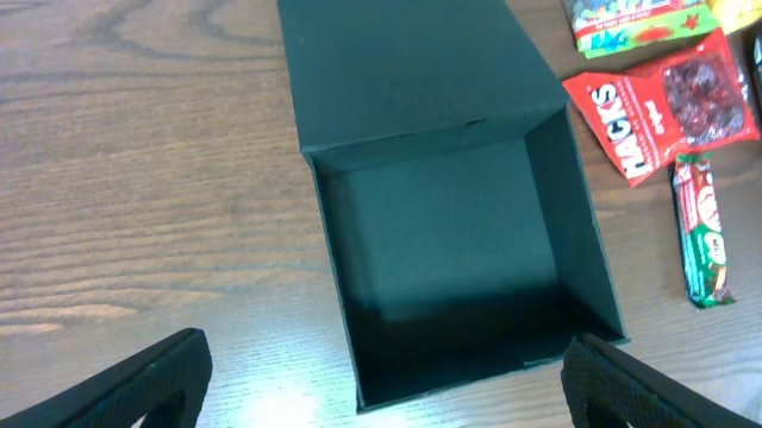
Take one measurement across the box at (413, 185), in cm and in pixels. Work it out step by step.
Real size ≈ 21.3 cm
Edges: (320, 206), (576, 149)
Size in the image = √((576 − 320)² + (206 − 149)²) = 262 px
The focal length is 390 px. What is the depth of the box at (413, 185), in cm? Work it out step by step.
Distance from the camera = focal length × real size ÷ size in the image = 390 × 21.3 ÷ 262 = 31.7 cm
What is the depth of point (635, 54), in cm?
37.8
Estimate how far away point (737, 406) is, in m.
0.36
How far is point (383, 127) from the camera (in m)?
0.28
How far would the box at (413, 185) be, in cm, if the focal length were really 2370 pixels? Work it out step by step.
Distance from the camera = focal length × real size ÷ size in the image = 2370 × 21.3 ÷ 262 = 192.7 cm
